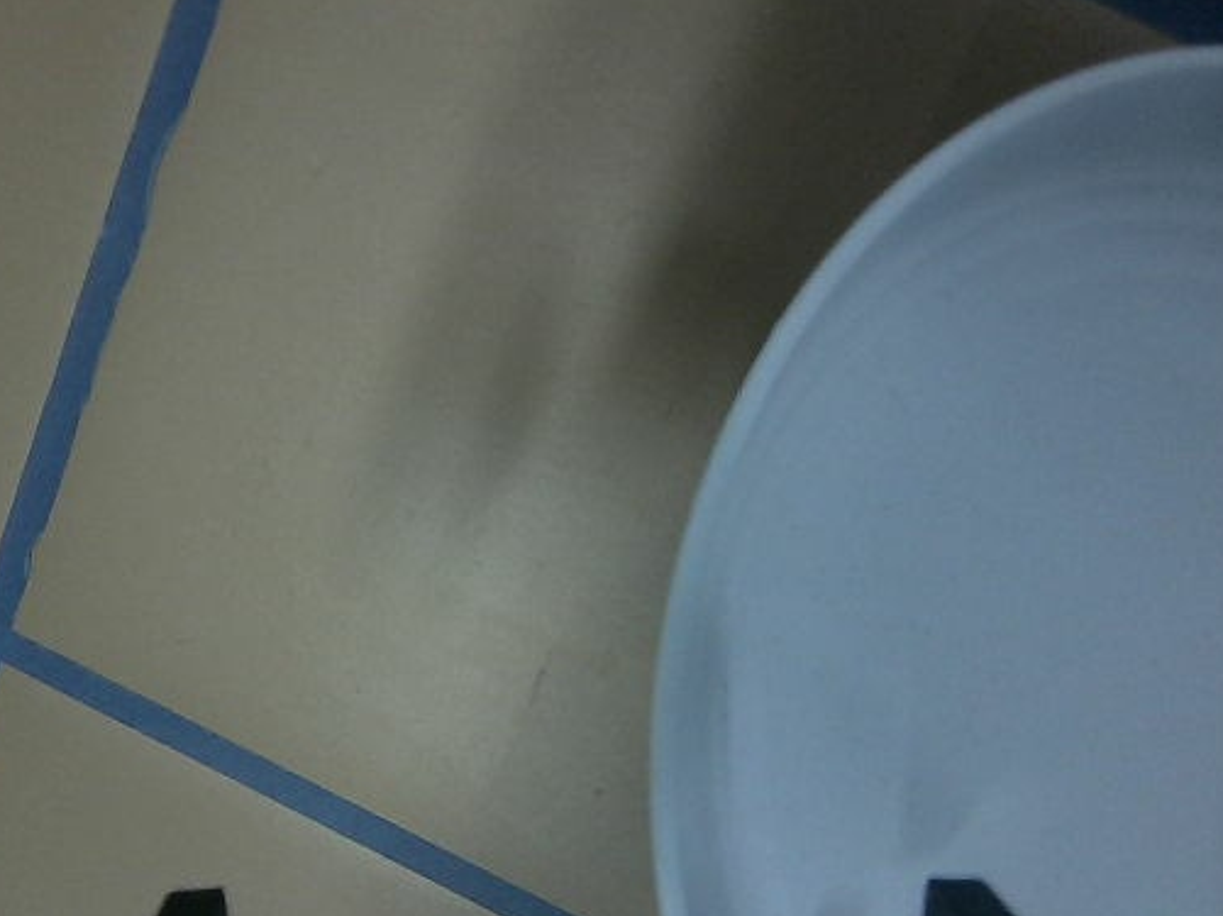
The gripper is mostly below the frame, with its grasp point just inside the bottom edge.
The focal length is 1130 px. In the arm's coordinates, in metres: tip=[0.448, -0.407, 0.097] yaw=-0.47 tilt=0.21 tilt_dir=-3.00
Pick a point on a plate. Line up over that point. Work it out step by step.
Plate: pixel (958, 646)
Spot straight below the gripper: (613, 650)
Error right in the picture ≈ 0.071 m
Error up in the picture ≈ 0.010 m
Picture right, in the arm's axes = (cos(yaw), sin(yaw)) = (cos(-0.47), sin(-0.47)) = (0.892, -0.453)
Picture up, in the arm's axes = (-sin(yaw), cos(yaw)) = (0.453, 0.892)
Move = error right · picture right + error up · picture up = 0.071 · (0.892, -0.453) + 0.010 · (0.453, 0.892) = (0.068, -0.023) m
Goal = tip + move = (0.448, -0.407) + (0.068, -0.023) = (0.516, -0.430) m
Length of the move = √(0.068² + (-0.023)²) = 0.072 m
Lined up already (within 0.02 m)? 0.072 ≥ 0.02, so no
